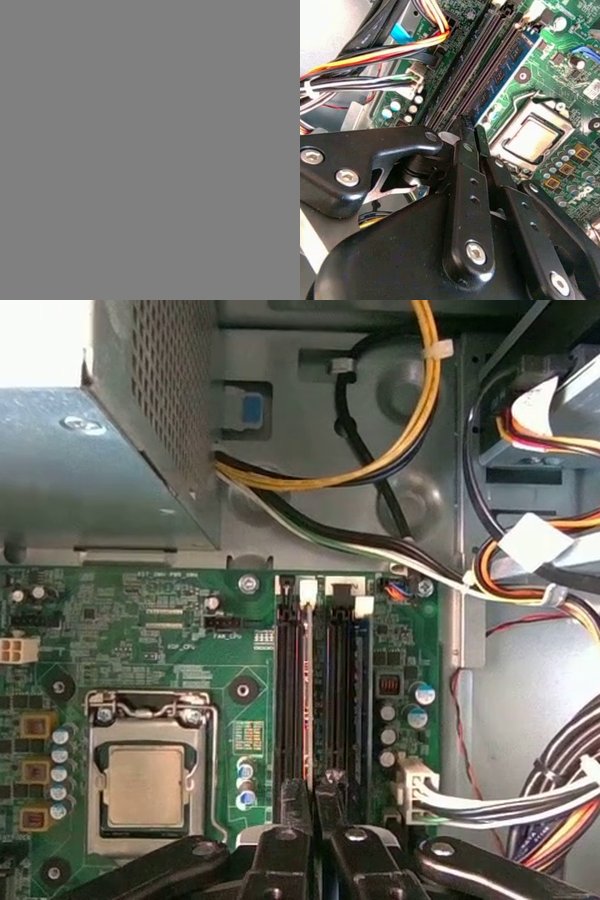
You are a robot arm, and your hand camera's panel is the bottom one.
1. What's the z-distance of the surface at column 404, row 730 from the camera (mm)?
About 198 millimetres.
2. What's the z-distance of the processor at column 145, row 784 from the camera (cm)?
I'd say 19.3 centimetres.
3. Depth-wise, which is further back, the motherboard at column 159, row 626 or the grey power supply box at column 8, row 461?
The motherboard is farther.
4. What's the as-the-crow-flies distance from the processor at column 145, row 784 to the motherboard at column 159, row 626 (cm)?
About 6.3 centimetres.
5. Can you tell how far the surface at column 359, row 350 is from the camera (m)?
Close to 0.220 metres.
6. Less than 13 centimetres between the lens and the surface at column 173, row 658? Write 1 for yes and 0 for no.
0
